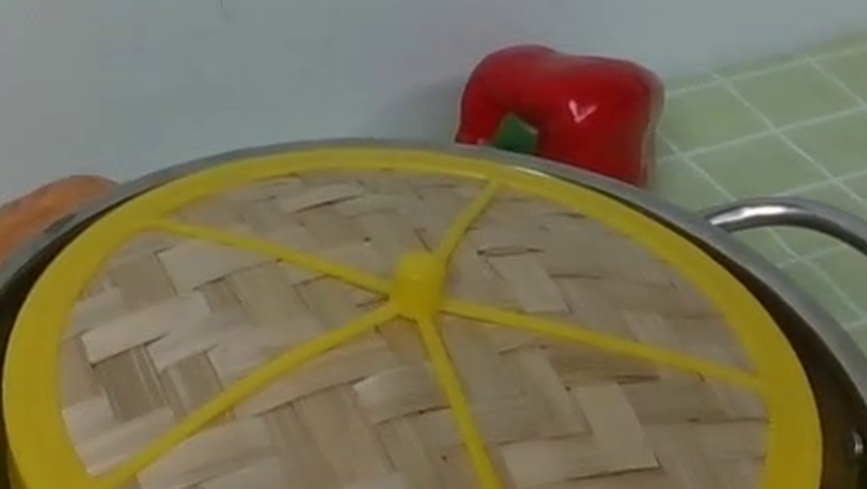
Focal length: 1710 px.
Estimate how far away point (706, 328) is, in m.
0.459
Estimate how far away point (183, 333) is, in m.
0.445
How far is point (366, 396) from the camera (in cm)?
42.4
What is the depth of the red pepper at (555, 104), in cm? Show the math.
True span ≈ 7.1 cm
Opposite edges: (466, 83), (653, 129)
Apparent span = √((653 - 466)² + (129 - 83)²) = 193 px
Distance = focal length × true span / apparent span = 1710 × 7.1 / 193 = 62.9 cm
